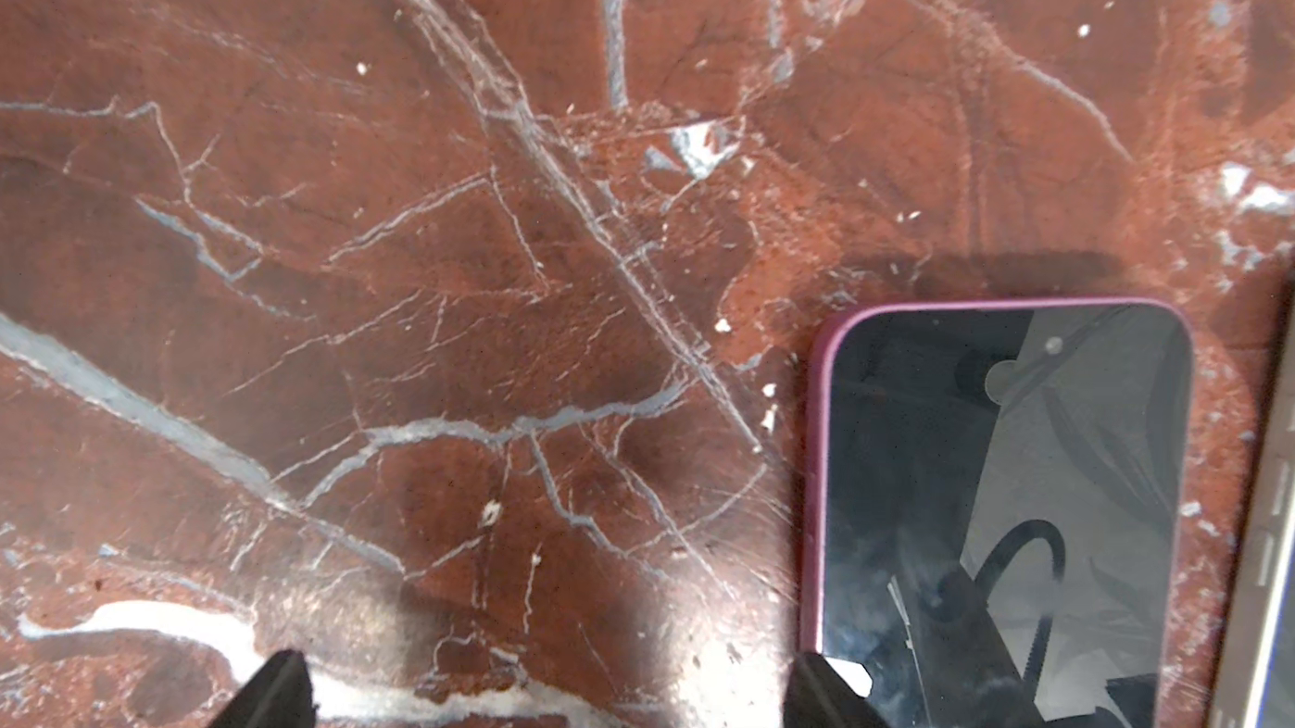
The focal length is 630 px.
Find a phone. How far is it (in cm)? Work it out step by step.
Pixel: (995, 420)
Edge pixels: (803, 576), (1166, 598)
Size in pixels = √((1166 - 803)² + (598 - 576)²) = 364 px
True size ≈ 7.4 cm
Distance from the camera = focal length · true size / size in pixels = 630 · 7.4 / 364 = 12.8 cm
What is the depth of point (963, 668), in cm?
12.6
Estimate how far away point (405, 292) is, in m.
0.12
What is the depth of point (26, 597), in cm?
12.6
